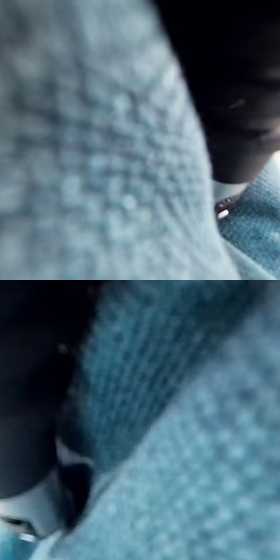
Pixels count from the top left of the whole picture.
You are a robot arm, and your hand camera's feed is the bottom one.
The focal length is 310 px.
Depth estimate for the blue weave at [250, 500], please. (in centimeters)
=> 5.1 cm
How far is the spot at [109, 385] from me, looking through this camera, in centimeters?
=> 7.3 cm
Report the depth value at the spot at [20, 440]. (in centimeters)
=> 6.7 cm
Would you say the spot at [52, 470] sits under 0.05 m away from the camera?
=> no
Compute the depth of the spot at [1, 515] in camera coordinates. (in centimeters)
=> 7.8 cm
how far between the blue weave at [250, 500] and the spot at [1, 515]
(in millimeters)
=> 62 mm
